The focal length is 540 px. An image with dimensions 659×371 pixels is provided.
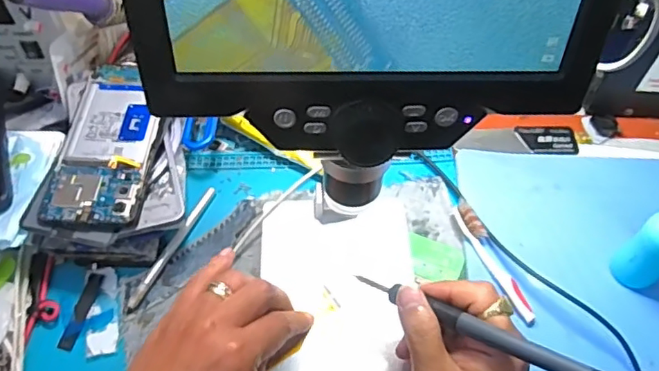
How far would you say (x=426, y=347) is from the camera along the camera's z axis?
33.2 centimetres

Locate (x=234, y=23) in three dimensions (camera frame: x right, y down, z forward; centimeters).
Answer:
(-3.6, -6.1, 20.4)

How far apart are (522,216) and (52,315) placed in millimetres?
390

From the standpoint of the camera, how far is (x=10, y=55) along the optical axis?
48.4 centimetres

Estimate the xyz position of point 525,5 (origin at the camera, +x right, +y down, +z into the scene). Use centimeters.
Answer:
(7.3, -6.7, 20.3)

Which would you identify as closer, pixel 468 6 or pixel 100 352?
pixel 468 6

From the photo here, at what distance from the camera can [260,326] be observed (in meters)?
0.347

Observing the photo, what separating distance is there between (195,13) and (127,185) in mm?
250

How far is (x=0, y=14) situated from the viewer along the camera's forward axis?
0.447 meters

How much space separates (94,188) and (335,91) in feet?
0.876

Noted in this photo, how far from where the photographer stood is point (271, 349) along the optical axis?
35.5 cm

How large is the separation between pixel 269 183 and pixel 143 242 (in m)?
0.119

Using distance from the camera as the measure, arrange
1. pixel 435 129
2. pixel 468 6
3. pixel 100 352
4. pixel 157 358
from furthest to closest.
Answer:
pixel 100 352 > pixel 157 358 > pixel 435 129 > pixel 468 6

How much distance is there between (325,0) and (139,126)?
0.295m

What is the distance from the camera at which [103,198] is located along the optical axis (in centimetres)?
41.1

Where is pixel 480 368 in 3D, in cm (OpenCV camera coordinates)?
(9.1, 11.0, 32.7)

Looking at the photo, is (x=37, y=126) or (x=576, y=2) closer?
(x=576, y=2)

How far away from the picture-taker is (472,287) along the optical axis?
1.136ft

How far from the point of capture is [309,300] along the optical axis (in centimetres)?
42.2

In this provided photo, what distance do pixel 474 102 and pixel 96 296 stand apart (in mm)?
338

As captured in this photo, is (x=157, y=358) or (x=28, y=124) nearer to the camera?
(x=157, y=358)

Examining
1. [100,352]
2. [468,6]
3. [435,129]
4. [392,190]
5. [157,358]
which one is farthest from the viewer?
[392,190]

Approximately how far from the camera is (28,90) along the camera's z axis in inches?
19.91
